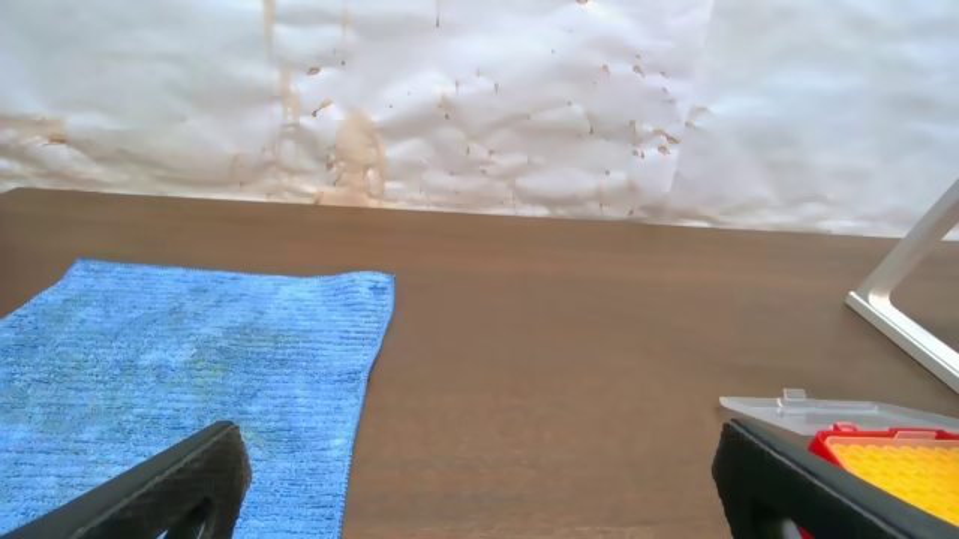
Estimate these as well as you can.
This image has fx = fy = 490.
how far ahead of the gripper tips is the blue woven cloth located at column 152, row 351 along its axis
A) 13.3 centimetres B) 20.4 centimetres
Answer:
B
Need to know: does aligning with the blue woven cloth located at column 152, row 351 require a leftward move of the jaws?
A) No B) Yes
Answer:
B
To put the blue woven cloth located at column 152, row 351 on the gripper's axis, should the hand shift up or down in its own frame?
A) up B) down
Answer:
B
